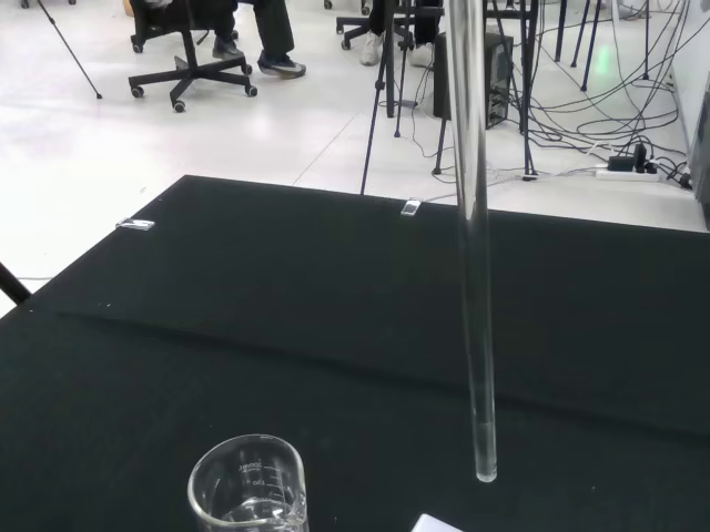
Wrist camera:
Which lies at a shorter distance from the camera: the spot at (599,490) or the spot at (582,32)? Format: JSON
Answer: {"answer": "spot at (599,490)"}
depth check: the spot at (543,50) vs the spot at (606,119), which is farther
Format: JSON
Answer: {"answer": "spot at (543,50)"}
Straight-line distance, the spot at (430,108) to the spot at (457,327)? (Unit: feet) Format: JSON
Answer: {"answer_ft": 8.4}
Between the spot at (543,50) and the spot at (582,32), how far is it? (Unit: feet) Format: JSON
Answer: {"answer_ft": 0.9}
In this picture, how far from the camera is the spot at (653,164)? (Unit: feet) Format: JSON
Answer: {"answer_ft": 8.3}
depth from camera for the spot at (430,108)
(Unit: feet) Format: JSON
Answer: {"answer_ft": 10.1}
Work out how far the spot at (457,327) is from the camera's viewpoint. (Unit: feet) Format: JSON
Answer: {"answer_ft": 2.2}
